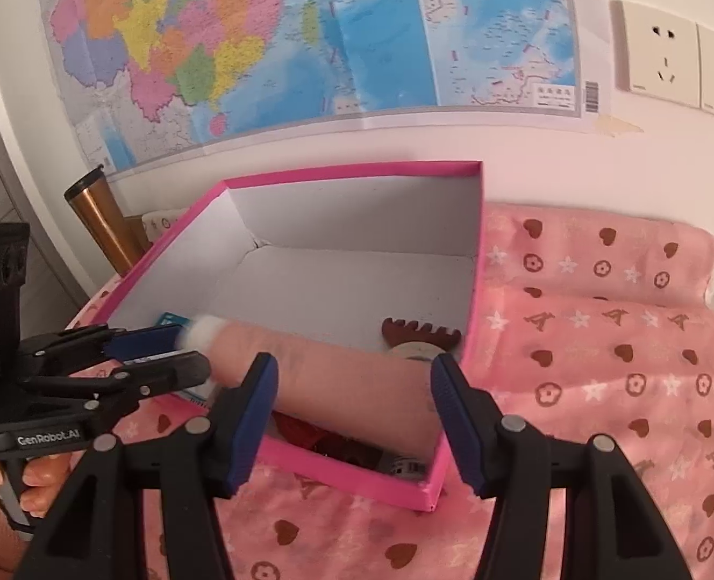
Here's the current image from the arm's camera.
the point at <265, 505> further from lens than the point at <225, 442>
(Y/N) Y.
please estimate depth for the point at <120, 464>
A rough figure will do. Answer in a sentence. The point at <120, 464> appears at a camera distance of 6 cm.
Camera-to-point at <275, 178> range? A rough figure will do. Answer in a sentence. The point at <275, 178> has a depth from the camera of 33 cm.
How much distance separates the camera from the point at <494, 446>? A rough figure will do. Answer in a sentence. From the lens, the point at <494, 446> is about 7 cm away.
